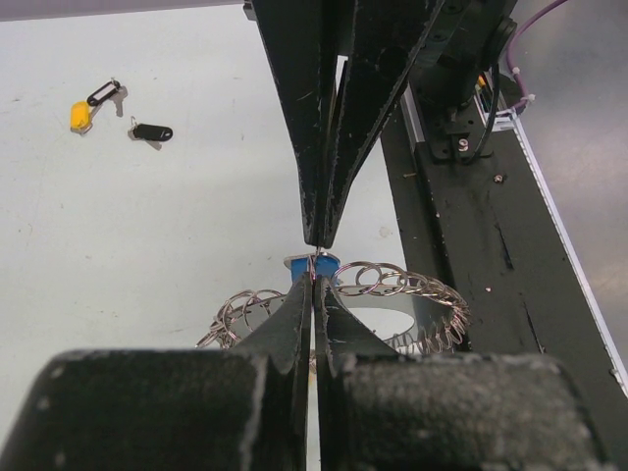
### In this picture, how far from the camera is the surface at [138, 339], in meters? Digits only.
0.36

### Give an estimate of the distance between the surface at [533, 37] and the surface at [138, 339]. Measure in meters. Digits only.
0.62

### The surface at [481, 314] to the surface at [183, 157], how far, in meters? Digits only.
0.37

### How far does the surface at [384, 78] lie from the point of view of this shot, in meters? Digits only.
0.11

### Range to the surface at [498, 46], in meters? Digits only.
0.37

### Estimate, in the real 3D scene, the distance from the surface at [384, 78] to the surface at [498, 46]. Measure in meters. Digits only.
0.33

